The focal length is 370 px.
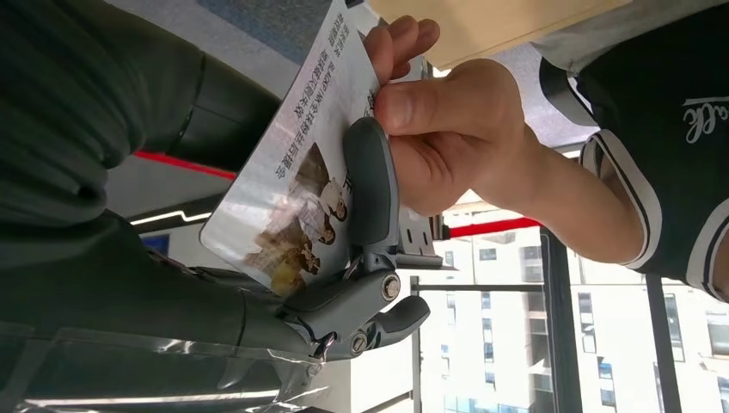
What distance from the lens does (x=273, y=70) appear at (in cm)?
202.5

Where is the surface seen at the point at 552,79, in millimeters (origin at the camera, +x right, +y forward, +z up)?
(421, 815, 293)

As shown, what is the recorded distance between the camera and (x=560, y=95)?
0.836m

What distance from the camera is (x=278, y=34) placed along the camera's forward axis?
172.5cm

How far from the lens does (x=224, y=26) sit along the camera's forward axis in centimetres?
168.8

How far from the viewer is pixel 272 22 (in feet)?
5.417

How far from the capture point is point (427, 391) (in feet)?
12.279

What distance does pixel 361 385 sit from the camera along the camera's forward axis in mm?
3138

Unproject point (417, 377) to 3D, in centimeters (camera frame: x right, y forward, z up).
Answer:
(56.4, 381.8, -171.6)

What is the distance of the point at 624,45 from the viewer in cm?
64.1
